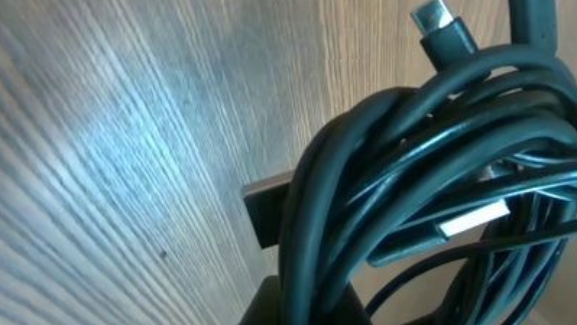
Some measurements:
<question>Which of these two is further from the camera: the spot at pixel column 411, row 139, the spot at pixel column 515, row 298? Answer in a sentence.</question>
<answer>The farther one is the spot at pixel column 515, row 298.</answer>
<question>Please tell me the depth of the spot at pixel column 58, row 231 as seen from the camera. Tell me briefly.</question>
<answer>Roughly 21.0 cm from the viewpoint.</answer>
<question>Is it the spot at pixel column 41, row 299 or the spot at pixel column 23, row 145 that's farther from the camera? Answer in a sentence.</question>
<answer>The spot at pixel column 41, row 299 lies farther out.</answer>
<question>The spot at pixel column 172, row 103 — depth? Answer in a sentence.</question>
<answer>The camera is 20.1 cm from the spot at pixel column 172, row 103.</answer>
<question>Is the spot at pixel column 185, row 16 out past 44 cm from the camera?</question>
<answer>No.</answer>
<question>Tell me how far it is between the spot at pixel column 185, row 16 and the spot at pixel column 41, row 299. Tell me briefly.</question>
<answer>Close to 15.3 cm.</answer>
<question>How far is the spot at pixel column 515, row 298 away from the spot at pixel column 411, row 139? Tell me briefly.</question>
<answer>Close to 6.6 cm.</answer>
